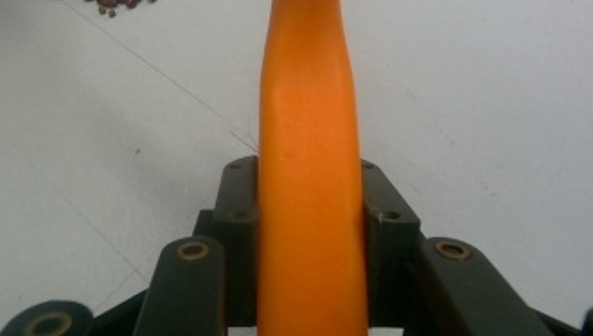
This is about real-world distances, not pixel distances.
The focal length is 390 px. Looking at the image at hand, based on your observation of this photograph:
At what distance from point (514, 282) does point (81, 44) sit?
28.8 cm

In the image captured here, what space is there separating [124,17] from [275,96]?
0.724 ft

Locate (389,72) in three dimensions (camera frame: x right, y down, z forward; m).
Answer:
(0.057, -0.059, 0.249)

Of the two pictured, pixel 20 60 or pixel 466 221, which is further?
pixel 20 60

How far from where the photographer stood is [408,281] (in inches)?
3.11

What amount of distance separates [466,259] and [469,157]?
6.60 inches

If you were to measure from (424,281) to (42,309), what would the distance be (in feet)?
0.21

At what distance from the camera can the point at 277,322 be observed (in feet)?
0.25

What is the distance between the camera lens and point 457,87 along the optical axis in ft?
0.81

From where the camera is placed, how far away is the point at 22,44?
24.6cm

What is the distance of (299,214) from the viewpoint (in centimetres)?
8.3

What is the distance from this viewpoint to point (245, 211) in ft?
0.26

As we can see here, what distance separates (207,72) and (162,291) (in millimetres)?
203

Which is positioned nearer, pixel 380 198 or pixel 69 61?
pixel 380 198

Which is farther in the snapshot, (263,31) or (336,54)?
(263,31)

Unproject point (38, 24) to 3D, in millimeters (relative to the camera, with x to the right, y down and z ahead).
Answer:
(-178, -100, 254)

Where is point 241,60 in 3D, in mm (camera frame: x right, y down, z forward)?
(-35, -69, 248)

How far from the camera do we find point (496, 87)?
24.8cm

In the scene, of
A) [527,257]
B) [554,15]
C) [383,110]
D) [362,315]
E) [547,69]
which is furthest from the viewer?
[554,15]

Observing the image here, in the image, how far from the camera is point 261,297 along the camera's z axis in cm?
7.8

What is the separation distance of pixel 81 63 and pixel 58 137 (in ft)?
0.18

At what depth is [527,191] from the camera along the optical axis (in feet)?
0.71

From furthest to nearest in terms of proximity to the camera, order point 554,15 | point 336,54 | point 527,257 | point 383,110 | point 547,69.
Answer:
point 554,15
point 547,69
point 383,110
point 527,257
point 336,54
